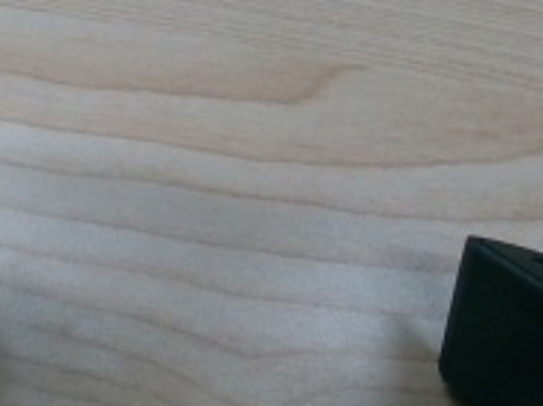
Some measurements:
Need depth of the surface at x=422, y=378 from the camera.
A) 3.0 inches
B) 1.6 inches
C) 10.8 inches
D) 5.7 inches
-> D)
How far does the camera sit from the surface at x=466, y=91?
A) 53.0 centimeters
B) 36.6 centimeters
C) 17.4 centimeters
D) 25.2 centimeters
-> C)
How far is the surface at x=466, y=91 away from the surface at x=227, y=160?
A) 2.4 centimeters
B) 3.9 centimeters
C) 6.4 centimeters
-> C)
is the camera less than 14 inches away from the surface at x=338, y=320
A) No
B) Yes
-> B)
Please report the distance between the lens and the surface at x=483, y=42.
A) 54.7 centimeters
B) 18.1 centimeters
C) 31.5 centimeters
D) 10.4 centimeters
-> B)
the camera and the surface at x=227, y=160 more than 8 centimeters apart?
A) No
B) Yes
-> B)
